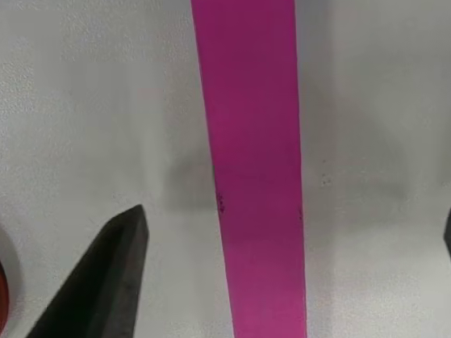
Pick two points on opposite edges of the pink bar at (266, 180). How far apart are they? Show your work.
Actual span: about 1.9 cm
Edges: (214, 183), (301, 179)
Apparent span = sqrt((301 - 214)^2 + (183 - 179)^2) = 87 px
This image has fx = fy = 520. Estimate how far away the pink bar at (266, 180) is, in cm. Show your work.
Depth = focal length * actual span / apparent span = 520 * 1.9 / 87 = 11.4 cm
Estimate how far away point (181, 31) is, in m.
0.112
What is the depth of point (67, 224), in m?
0.137
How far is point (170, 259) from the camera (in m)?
0.142
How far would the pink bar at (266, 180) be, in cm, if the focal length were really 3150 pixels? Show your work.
Depth = focal length * actual span / apparent span = 3150 * 1.9 / 87 = 68.8 cm
